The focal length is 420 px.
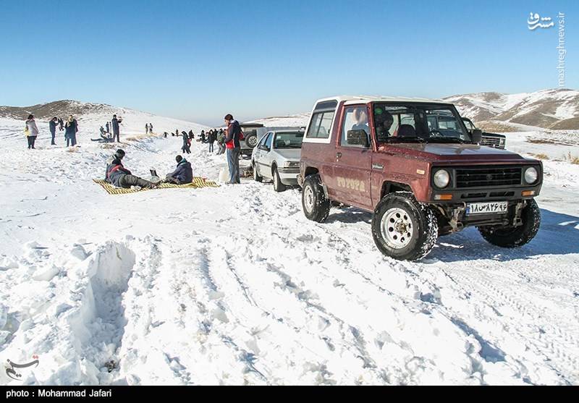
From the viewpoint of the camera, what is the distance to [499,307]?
150 inches

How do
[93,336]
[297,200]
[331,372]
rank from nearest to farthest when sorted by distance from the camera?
[331,372] → [93,336] → [297,200]

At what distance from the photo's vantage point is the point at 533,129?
4884cm

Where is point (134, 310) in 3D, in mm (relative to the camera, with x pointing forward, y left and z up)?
(3738, 1370, -963)

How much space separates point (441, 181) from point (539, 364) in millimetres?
2223

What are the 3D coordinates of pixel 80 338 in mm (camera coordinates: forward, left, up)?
(3186, 1578, -1039)

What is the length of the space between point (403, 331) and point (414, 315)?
0.23 m

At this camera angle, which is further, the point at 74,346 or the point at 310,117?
the point at 310,117

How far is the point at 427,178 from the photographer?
464cm

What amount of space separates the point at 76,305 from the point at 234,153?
852 centimetres

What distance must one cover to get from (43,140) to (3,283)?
92.9ft

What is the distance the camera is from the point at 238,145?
11672 millimetres

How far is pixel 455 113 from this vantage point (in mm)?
6359

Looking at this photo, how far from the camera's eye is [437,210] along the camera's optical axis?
509 cm

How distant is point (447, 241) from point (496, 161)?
5.19 feet

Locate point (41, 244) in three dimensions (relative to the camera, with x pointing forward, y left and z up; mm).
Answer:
(5664, 3330, -574)

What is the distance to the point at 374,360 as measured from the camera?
9.52ft

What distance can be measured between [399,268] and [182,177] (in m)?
8.35

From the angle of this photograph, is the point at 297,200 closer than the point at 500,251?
No

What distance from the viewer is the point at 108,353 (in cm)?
310

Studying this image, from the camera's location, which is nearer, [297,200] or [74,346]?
[74,346]

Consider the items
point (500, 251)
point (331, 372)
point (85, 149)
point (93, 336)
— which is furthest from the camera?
point (85, 149)

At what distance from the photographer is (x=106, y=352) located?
122 inches
